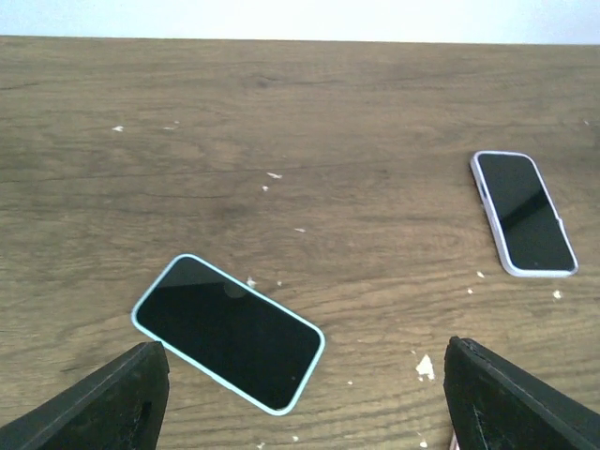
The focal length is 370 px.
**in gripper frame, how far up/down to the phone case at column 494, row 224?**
down by 84 mm

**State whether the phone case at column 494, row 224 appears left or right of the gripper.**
right

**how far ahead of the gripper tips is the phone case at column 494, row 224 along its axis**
about 273 mm

